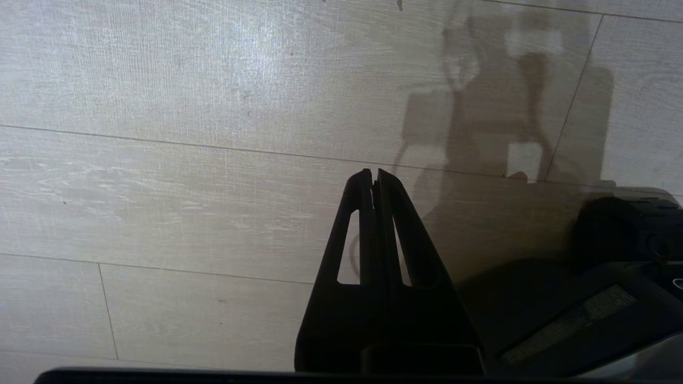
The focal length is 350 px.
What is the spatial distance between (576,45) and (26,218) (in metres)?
0.746

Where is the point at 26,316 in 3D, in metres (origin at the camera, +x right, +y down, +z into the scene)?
(-0.516, 0.198, 0.559)

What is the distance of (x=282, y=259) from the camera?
502mm

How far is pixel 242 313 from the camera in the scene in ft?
1.786

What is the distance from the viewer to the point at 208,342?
571 millimetres

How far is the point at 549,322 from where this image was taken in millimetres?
297

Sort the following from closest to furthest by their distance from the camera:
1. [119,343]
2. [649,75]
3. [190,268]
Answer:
[649,75], [190,268], [119,343]

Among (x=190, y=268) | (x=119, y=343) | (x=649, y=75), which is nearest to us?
(x=649, y=75)

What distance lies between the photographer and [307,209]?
0.470 metres

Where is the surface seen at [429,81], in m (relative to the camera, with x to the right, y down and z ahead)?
(0.100, -0.132, 0.405)

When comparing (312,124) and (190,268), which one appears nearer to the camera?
(312,124)

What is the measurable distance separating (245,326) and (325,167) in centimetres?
30.0

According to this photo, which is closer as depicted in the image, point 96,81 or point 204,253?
point 96,81

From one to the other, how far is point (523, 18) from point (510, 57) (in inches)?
1.58

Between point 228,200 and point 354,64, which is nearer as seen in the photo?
point 354,64

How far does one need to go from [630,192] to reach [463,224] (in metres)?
0.219

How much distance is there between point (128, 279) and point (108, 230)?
0.085 metres

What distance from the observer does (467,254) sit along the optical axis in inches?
19.44

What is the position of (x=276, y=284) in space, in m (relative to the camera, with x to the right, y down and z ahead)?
(-0.101, 0.134, 0.519)

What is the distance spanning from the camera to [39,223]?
0.490 meters

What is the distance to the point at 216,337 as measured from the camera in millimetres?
565

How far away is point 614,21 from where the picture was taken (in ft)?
1.236

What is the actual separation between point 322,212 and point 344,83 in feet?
0.558
